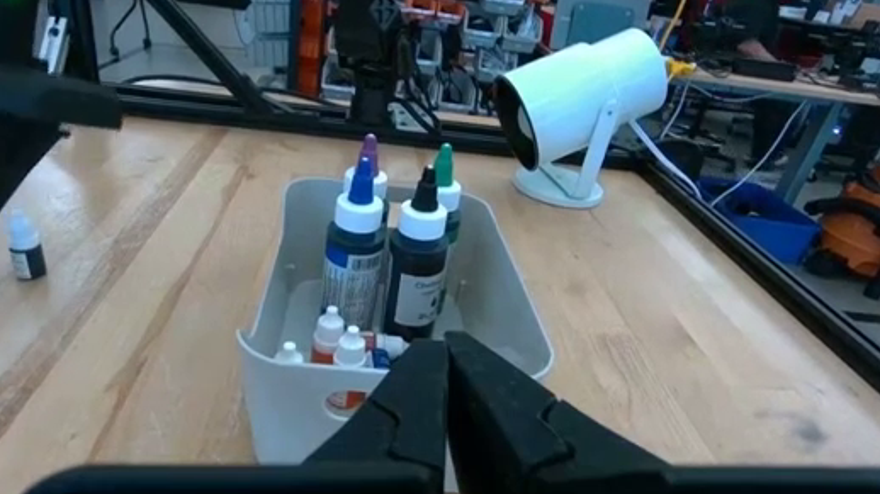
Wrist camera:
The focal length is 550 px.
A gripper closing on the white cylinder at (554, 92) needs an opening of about 82mm.
